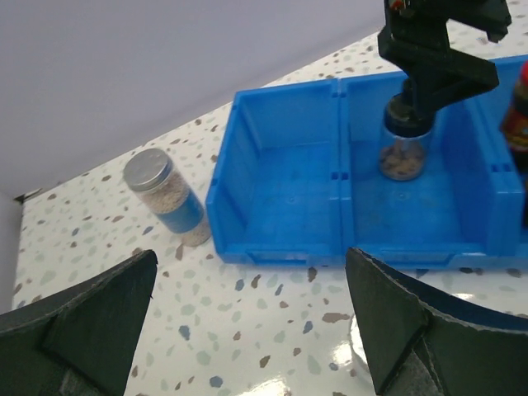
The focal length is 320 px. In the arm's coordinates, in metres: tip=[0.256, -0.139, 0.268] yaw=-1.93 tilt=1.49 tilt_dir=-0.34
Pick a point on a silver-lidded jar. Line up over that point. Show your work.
Silver-lidded jar: pixel (151, 175)
Going straight down, the gripper lands at: (318, 361)
Gap right in the picture: about -0.154 m
Gap up in the picture: about 0.173 m
Picture right, in the arm's axes = (cos(yaw), sin(yaw)) = (cos(-1.93), sin(-1.93)) = (-0.352, -0.936)
Picture up, in the arm's axes = (-sin(yaw), cos(yaw)) = (0.936, -0.352)
Move = gap right * picture right + gap up * picture up = -0.154 * (-0.352, -0.936) + 0.173 * (0.936, -0.352) = (0.216, 0.083) m
Goal = tip + move = (0.256, -0.139) + (0.216, 0.083) = (0.472, -0.056) m
Distance to move = sqrt(0.216^2 + 0.083^2) = 0.231 m
Lined up already (within 0.02 m)? 0.231 >= 0.02, so no
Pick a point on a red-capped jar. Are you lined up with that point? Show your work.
Red-capped jar: pixel (514, 127)
Going straight down, the gripper lands at: (318, 361)
Gap right in the picture: about 0.258 m
Gap up in the picture: about 0.215 m
Picture right, in the arm's axes = (cos(yaw), sin(yaw)) = (cos(-1.93), sin(-1.93)) = (-0.352, -0.936)
Picture up, in the arm's axes = (-sin(yaw), cos(yaw)) = (0.936, -0.352)
Move = gap right * picture right + gap up * picture up = 0.258 * (-0.352, -0.936) + 0.215 * (0.936, -0.352) = (0.110, -0.317) m
Goal = tip + move = (0.256, -0.139) + (0.110, -0.317) = (0.366, -0.456) m
Distance to move = sqrt(0.110^2 + (-0.317)^2) = 0.336 m
Lined up (within 0.02 m)? 0.336 >= 0.02, so no
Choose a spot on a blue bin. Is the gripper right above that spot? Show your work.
Blue bin: pixel (299, 191)
Going straight down, the gripper lands at: (318, 361)
Gap right in the picture: about -0.005 m
Gap up in the picture: about 0.229 m
Picture right, in the arm's axes = (cos(yaw), sin(yaw)) = (cos(-1.93), sin(-1.93)) = (-0.352, -0.936)
Picture up, in the arm's axes = (-sin(yaw), cos(yaw)) = (0.936, -0.352)
Move = gap right * picture right + gap up * picture up = -0.005 * (-0.352, -0.936) + 0.229 * (0.936, -0.352) = (0.216, -0.076) m
Goal = tip + move = (0.256, -0.139) + (0.216, -0.076) = (0.472, -0.215) m
Distance to move = sqrt(0.216^2 + (-0.076)^2) = 0.229 m
Lined up (within 0.02 m)? 0.229 >= 0.02, so no
